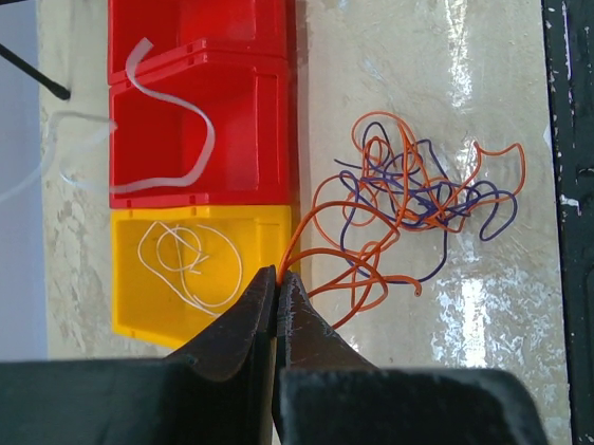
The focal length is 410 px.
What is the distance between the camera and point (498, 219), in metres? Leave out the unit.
0.271
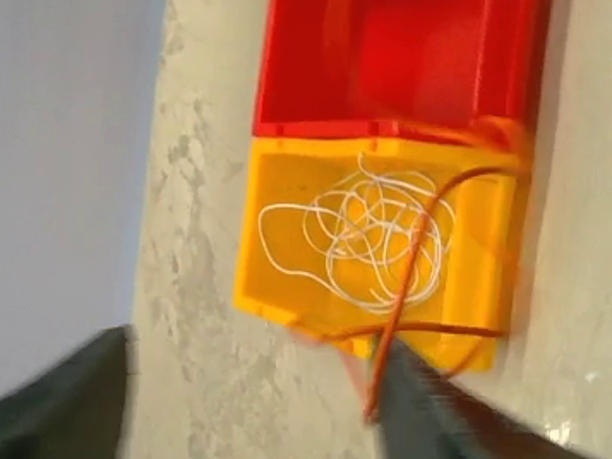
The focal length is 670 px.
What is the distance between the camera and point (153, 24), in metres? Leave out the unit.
0.792
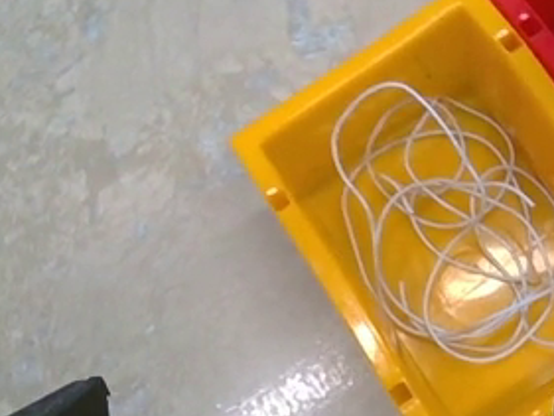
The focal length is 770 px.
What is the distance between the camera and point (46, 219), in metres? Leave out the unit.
0.419
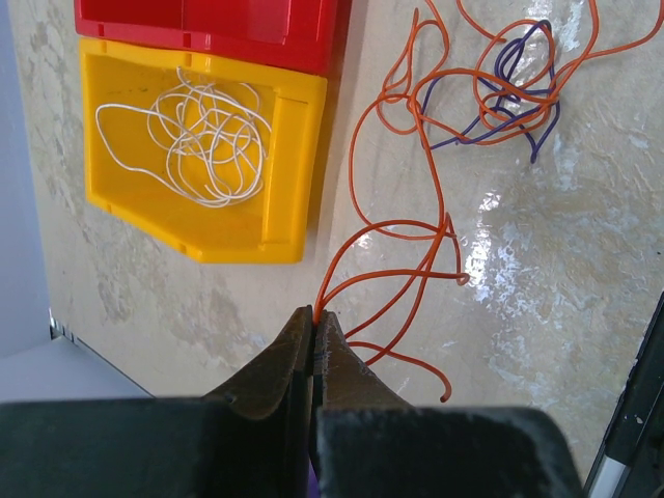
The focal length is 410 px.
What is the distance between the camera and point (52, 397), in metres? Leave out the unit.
0.564
